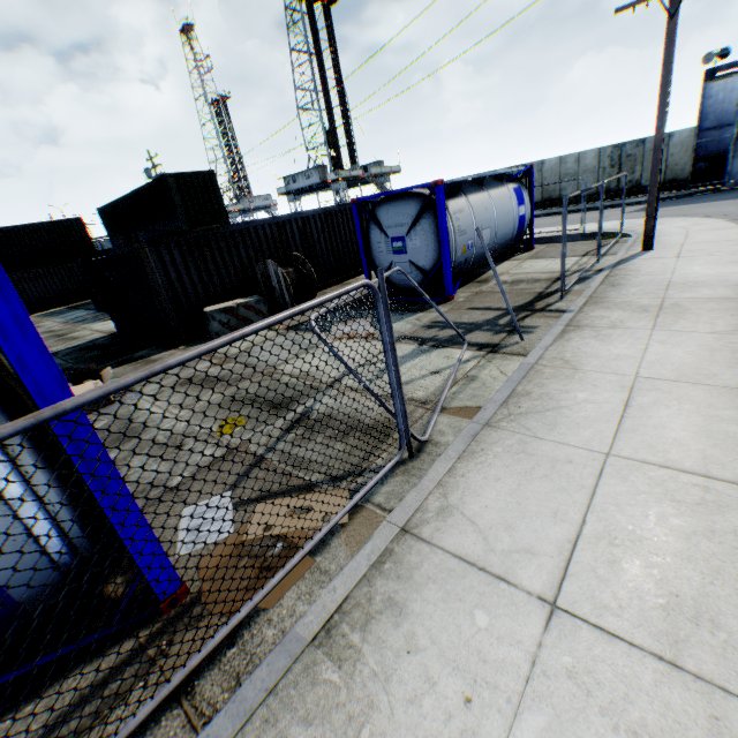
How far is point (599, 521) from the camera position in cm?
314

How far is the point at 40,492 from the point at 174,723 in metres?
1.72

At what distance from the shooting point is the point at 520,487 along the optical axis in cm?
365

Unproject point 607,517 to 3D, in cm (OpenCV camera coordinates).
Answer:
(205, 127, 317)

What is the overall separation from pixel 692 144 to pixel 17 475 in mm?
32391

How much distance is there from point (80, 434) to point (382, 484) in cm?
273

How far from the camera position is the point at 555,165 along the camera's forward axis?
88.0 feet

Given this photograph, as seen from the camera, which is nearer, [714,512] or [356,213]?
[714,512]

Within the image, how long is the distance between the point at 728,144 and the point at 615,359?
26.2 metres

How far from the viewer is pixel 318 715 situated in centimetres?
228

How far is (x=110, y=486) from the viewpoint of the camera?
2.67 m

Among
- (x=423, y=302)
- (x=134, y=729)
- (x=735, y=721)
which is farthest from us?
(x=423, y=302)

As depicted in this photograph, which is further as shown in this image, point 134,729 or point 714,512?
point 714,512

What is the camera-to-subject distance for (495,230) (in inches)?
463

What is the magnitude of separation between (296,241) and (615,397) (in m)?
11.8

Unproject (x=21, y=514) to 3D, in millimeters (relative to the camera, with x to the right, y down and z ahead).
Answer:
(-2201, 923, 2336)

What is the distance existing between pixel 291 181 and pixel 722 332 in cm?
5160

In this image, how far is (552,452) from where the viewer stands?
13.1ft

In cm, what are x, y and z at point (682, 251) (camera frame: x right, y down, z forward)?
(877, -328, 1034)

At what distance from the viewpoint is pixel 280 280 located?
37.1 ft

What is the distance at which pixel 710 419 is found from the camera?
13.2 ft

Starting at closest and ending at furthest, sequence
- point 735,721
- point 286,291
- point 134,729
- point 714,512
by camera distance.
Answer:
1. point 735,721
2. point 134,729
3. point 714,512
4. point 286,291

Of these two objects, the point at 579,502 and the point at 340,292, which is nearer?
the point at 340,292
